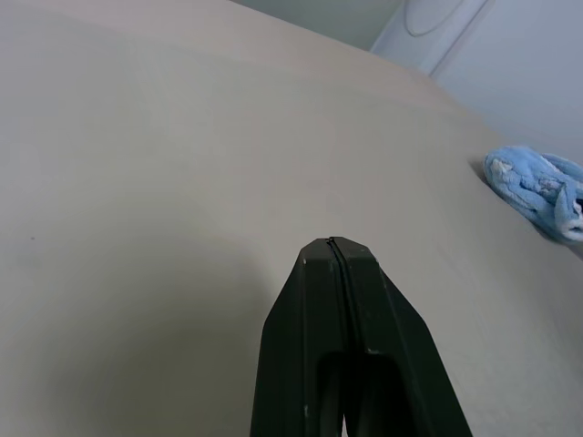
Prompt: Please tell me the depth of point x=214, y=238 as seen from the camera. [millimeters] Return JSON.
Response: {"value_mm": 171}

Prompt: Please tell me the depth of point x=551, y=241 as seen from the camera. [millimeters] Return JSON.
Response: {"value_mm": 399}

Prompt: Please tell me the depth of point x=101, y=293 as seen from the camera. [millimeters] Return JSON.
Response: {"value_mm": 131}

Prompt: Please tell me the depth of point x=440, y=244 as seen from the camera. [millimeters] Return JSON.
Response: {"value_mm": 273}

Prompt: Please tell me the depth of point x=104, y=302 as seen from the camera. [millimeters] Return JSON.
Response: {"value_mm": 129}

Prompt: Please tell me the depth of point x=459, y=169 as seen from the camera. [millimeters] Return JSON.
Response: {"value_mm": 428}

